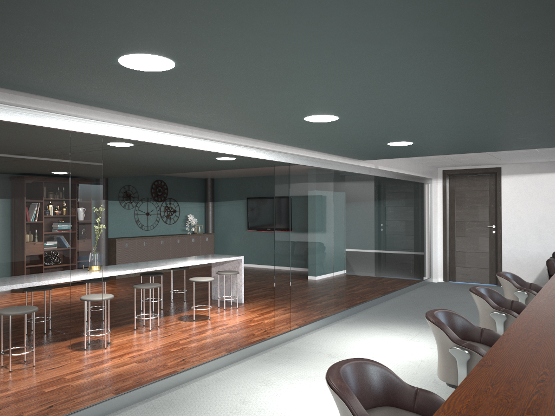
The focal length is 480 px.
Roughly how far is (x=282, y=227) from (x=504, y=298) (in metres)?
2.19

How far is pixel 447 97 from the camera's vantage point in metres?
2.83

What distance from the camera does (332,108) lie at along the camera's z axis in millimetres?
3133

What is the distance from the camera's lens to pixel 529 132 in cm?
412

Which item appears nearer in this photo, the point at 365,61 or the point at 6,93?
the point at 365,61

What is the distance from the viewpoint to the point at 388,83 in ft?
8.28

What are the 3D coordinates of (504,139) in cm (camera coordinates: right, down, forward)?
(213, -64, 452)

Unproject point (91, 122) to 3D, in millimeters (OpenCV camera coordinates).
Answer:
(-1215, -559, 3146)

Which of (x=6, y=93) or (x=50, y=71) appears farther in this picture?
(x=6, y=93)

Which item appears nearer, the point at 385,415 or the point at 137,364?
the point at 385,415

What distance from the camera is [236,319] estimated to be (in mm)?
6083

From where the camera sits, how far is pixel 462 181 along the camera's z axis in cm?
905

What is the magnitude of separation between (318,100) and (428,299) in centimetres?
534

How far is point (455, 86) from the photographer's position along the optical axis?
2584mm

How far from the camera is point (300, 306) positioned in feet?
17.3

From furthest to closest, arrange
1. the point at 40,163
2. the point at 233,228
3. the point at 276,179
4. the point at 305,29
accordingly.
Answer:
the point at 233,228
the point at 276,179
the point at 40,163
the point at 305,29

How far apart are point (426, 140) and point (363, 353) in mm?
2119

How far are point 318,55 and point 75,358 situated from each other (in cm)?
240

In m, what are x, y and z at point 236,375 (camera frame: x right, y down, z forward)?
(-0.34, 1.39, 3.99)

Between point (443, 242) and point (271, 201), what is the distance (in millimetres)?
4049

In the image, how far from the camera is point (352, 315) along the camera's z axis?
6278 mm

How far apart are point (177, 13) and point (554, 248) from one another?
27.4 ft

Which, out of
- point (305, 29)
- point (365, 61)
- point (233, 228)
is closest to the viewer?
point (305, 29)
